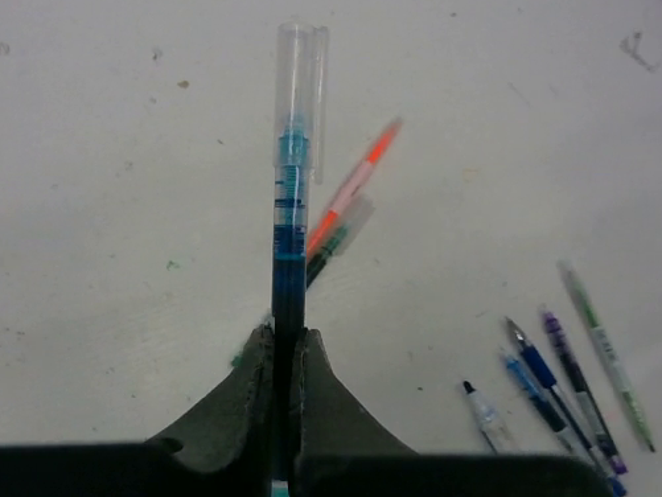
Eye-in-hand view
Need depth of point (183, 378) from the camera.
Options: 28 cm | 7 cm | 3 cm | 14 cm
28 cm
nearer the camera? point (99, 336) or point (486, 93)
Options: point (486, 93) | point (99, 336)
point (99, 336)
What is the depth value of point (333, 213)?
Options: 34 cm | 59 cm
34 cm
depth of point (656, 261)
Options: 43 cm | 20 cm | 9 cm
43 cm
